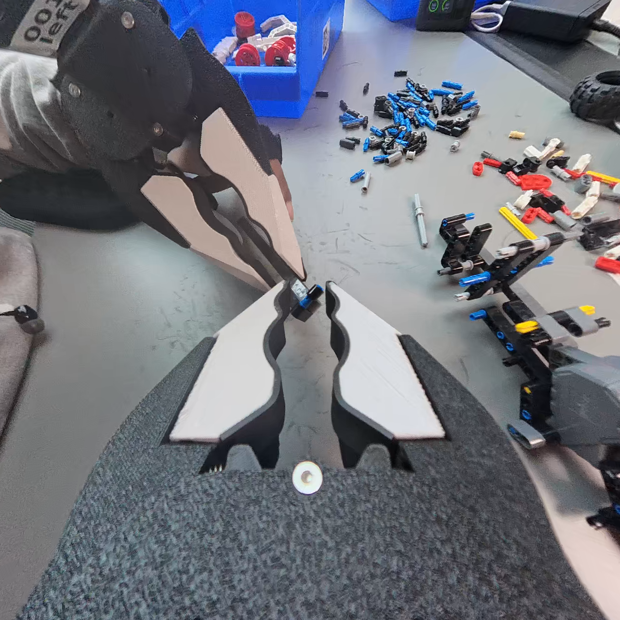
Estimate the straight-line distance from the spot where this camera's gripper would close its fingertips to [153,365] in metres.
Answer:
0.126

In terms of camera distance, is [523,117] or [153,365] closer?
[153,365]

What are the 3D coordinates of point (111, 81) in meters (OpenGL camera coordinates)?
(-0.100, 0.115, -0.131)

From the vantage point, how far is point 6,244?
0.231 m

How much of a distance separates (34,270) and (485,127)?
46.3 centimetres

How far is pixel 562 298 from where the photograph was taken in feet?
0.594

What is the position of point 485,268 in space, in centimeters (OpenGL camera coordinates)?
(12.6, 3.0, -18.7)

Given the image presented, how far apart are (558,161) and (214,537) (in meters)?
0.349

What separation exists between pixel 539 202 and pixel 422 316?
0.150m

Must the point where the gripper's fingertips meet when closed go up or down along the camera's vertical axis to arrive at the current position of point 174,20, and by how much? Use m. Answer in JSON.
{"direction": "up", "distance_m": 0.362}

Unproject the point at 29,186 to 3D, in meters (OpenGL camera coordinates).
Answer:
(-0.281, 0.124, -0.261)

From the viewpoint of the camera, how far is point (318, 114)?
31.5cm

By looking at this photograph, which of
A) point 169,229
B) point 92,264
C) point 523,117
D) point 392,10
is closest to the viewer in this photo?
point 169,229

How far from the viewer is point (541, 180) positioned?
0.755 feet

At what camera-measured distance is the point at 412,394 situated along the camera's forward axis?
73 mm

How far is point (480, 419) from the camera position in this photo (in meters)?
0.067

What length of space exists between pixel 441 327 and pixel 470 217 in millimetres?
95

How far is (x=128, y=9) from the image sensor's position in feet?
0.396

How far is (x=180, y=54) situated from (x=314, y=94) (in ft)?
0.892

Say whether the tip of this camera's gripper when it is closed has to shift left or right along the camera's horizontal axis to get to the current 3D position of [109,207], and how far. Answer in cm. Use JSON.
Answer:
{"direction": "left", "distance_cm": 18.6}

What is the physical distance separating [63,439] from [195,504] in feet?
0.607

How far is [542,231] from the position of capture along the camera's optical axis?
0.685 feet

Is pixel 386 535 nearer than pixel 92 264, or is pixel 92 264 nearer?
pixel 386 535

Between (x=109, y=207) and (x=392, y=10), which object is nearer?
(x=109, y=207)

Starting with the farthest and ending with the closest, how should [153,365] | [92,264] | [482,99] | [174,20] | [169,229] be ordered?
1. [174,20]
2. [482,99]
3. [92,264]
4. [153,365]
5. [169,229]

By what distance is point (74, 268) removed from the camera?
23.1 cm

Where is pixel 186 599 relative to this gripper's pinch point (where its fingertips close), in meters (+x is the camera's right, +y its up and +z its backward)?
(-0.018, -0.057, 0.115)
